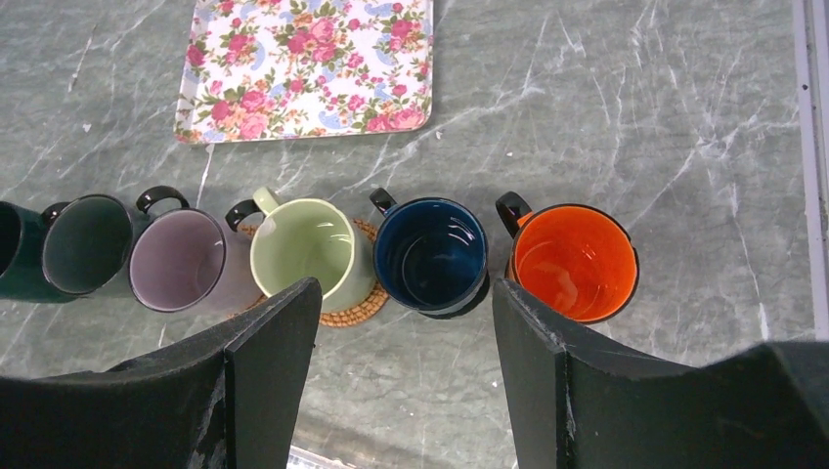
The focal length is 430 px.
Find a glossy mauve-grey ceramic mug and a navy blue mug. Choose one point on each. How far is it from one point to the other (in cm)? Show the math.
Glossy mauve-grey ceramic mug: at (191, 276), depth: about 41.4 cm
Navy blue mug: at (430, 244), depth: about 40.7 cm
Gap across the image: about 23.7 cm
Depth gap = 41.4 - 40.7 = 0.7 cm
Straight-line distance = sqrt(gap across the image^2 + depth gap^2) = sqrt(23.7^2 + 0.7^2) = 23.7 cm
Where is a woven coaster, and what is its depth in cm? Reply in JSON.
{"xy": [346, 318], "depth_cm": 40.5}
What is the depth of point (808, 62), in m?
0.410
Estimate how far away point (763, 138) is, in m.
0.396
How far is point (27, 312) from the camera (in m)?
0.467
